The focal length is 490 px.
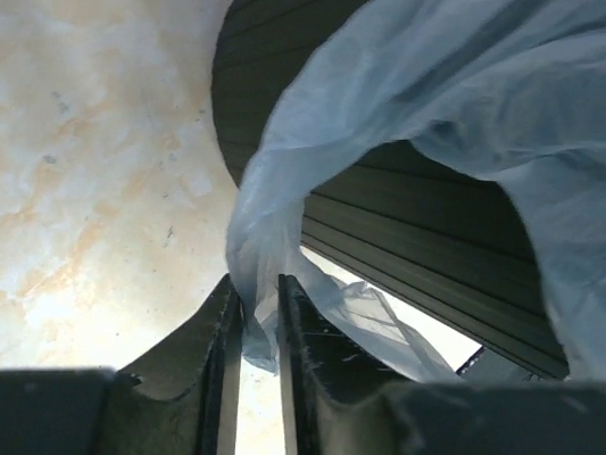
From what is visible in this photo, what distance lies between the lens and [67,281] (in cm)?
22.6

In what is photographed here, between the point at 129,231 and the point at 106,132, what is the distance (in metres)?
0.049

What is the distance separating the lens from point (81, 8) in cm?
20.6

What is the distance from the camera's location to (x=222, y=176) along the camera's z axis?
0.260 meters

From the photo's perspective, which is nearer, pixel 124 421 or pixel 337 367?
pixel 124 421

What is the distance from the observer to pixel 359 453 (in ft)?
0.146

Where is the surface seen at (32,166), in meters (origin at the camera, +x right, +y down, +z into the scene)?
(-0.121, -0.027, 0.208)

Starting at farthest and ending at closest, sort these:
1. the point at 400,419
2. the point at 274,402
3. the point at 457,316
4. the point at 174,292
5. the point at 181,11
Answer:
the point at 274,402, the point at 174,292, the point at 181,11, the point at 457,316, the point at 400,419

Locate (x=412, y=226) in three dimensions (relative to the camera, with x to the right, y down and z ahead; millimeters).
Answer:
(34, 0, 159)

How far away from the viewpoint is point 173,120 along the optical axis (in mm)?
240

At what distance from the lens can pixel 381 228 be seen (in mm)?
172

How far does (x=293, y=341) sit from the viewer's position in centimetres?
9.8

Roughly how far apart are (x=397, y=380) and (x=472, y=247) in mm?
71

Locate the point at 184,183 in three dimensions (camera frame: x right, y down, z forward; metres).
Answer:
(-0.061, -0.023, 0.249)

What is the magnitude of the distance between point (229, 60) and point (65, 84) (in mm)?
75

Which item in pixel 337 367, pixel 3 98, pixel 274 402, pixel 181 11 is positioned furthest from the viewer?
pixel 274 402

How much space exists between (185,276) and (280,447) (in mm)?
140

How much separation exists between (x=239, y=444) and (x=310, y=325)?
0.758 ft

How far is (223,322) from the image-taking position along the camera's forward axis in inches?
4.13

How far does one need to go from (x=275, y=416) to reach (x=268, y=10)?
0.785ft

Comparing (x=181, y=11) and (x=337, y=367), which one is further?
(x=181, y=11)

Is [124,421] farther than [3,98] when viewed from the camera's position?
No

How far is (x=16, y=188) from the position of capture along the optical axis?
0.206m
